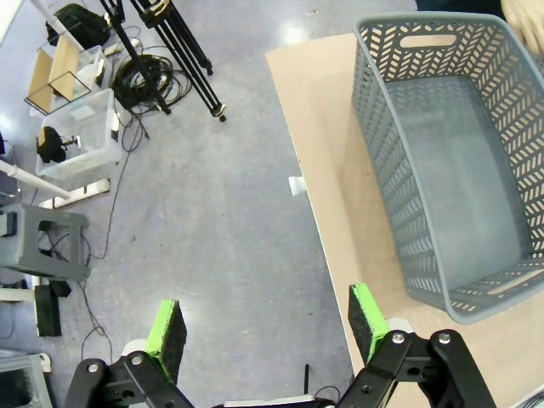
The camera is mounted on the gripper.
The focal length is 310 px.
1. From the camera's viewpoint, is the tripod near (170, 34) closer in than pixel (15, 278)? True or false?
true
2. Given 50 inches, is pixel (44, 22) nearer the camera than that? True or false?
false
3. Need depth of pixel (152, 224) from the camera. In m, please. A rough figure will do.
1.32 meters
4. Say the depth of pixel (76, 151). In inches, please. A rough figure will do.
57 inches
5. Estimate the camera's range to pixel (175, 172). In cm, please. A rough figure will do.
136 centimeters
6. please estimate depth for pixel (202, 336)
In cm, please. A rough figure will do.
118 centimeters
